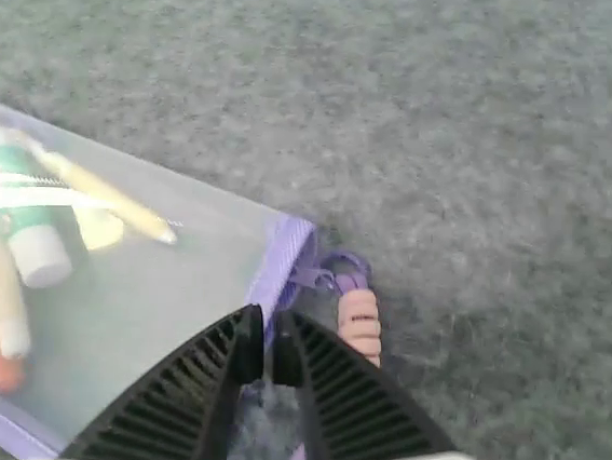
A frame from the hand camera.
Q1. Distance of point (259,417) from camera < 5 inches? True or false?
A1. false

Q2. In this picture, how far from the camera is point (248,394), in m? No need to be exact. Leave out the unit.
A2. 0.19

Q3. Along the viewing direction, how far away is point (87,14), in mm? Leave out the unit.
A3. 303

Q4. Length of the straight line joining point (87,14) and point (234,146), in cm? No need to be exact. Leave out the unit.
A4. 15

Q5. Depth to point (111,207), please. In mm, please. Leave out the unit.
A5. 218

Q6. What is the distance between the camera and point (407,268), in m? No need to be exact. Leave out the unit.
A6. 0.21

